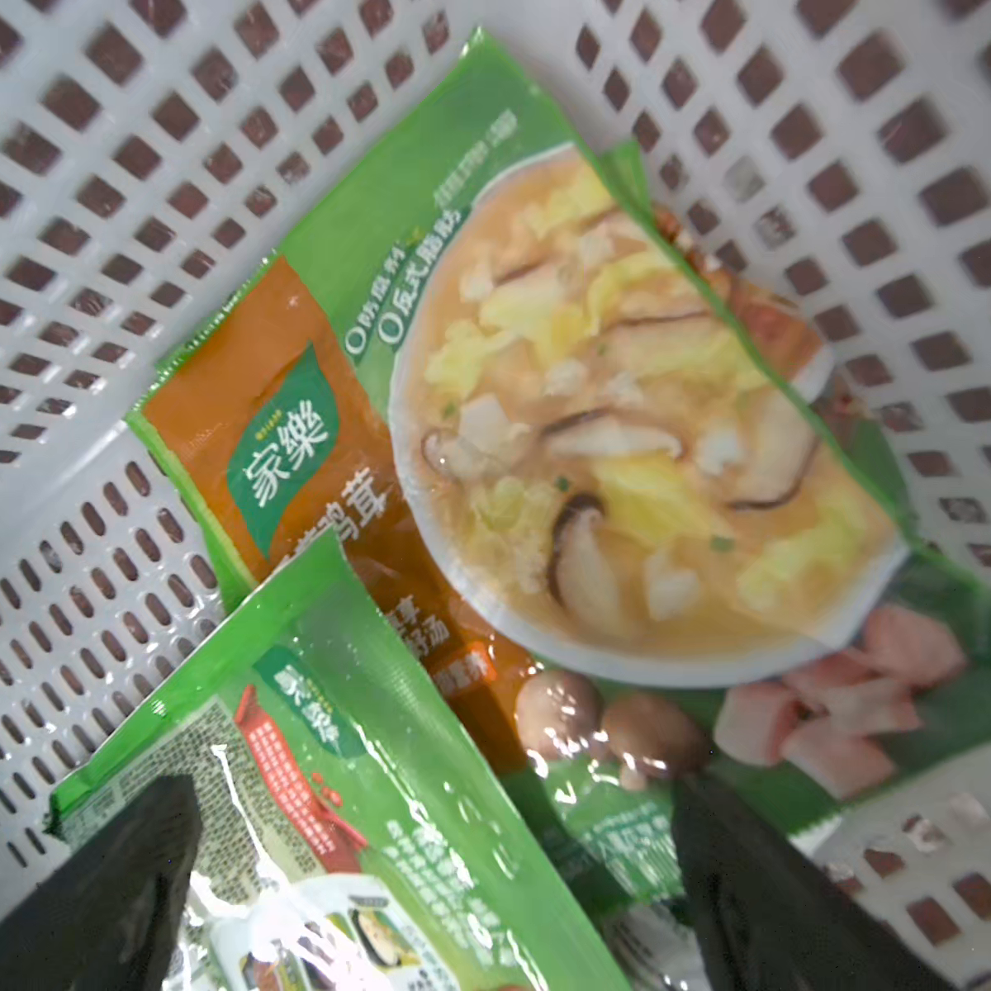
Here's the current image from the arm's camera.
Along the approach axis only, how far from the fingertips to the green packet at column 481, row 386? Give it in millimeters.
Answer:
47 millimeters
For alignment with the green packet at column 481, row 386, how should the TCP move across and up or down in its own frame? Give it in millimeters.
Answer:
Right 9 millimeters; up 54 millimeters
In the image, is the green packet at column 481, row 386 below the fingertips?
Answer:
No
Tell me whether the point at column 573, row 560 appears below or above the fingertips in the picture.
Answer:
Above
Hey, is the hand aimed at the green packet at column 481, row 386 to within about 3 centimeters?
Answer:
No
